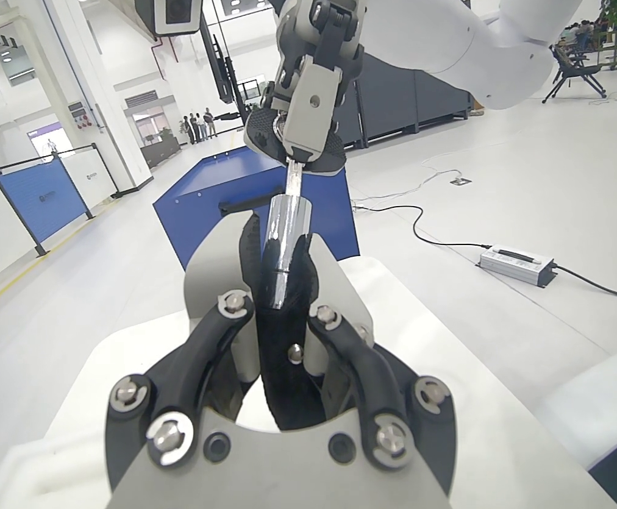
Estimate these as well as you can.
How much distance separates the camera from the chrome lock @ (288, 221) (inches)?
4.9
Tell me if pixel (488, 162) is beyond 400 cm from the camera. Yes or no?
No
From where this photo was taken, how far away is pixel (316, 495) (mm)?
54
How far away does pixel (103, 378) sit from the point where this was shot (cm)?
46.4
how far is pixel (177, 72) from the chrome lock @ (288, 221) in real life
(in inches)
309.3
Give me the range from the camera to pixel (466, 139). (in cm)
336.8
